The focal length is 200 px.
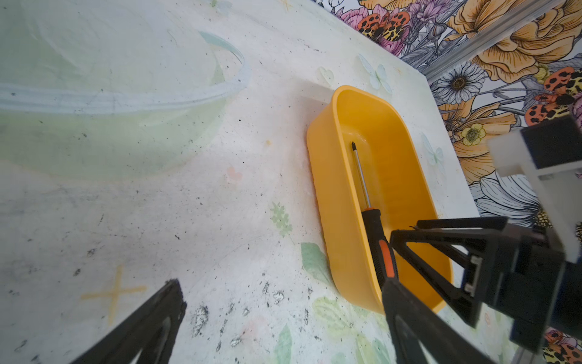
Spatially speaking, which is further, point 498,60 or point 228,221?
point 498,60

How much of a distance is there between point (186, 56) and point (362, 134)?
27.5cm

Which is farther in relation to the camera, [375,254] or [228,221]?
[375,254]

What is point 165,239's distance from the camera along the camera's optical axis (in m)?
0.159

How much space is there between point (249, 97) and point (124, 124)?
0.420ft

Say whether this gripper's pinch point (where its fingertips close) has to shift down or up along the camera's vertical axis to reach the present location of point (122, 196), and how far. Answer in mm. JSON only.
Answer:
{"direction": "up", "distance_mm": 37}

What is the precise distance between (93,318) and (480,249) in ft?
0.938

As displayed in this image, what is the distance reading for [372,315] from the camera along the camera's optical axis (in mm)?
255

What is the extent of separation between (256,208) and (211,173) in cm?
5.4

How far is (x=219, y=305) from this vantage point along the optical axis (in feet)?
0.546

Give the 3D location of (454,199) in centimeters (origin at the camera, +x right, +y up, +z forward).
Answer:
(43.8, -5.3, 52.8)

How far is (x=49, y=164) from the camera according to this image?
0.137 m

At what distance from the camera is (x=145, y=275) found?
147 mm

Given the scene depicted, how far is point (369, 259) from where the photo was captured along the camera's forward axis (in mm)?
180

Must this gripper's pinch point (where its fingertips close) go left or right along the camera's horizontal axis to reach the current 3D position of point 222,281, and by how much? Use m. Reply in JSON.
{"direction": "left", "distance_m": 0.054}

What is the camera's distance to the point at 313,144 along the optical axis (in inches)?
10.04

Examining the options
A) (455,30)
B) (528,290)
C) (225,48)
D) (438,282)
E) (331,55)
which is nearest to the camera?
(528,290)

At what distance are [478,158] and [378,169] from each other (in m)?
0.581

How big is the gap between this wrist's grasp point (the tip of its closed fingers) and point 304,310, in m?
0.135

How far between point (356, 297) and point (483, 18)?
0.834 m

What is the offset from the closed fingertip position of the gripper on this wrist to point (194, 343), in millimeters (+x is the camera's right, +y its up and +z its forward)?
(-68, -65, 55)

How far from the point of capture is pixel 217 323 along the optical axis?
0.531ft

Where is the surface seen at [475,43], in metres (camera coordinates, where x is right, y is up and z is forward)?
(0.598, 0.394, 0.642)

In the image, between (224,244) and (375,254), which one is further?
(375,254)

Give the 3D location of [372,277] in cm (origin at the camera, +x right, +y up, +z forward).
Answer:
(7.5, -8.1, 17.6)

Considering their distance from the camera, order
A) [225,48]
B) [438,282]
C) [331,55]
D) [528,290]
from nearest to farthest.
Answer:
[528,290]
[438,282]
[225,48]
[331,55]

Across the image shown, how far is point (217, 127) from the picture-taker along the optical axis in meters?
0.212
